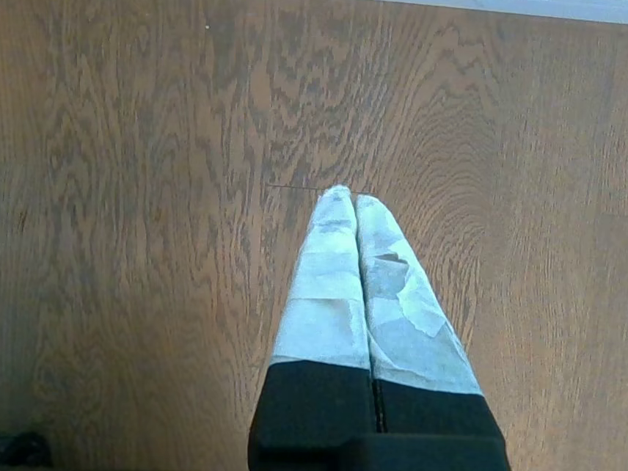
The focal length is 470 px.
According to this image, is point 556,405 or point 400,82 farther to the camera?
point 556,405

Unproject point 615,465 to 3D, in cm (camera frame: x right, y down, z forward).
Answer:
(37.7, 28.8, 59.1)

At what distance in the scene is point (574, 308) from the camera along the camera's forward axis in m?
0.566

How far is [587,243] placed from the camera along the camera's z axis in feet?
1.830

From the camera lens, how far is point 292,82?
52.9 cm

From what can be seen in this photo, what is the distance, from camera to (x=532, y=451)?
22.94 inches

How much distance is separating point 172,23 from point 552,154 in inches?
17.99

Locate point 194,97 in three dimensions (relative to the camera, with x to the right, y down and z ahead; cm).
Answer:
(-13.6, -15.6, 52.8)

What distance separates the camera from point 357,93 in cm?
53.2

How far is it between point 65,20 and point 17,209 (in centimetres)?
22.0

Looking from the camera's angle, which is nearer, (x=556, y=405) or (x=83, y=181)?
(x=83, y=181)

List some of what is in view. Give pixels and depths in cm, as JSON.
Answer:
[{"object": "floor", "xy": [54, 187], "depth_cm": 53.1}]

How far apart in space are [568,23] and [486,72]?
0.356 ft

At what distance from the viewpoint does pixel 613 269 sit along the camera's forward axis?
56.3cm

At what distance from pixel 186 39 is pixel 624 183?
53.2cm

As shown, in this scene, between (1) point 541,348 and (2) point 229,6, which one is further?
(1) point 541,348

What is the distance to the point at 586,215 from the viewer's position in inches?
21.82

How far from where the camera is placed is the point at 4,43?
0.516 metres
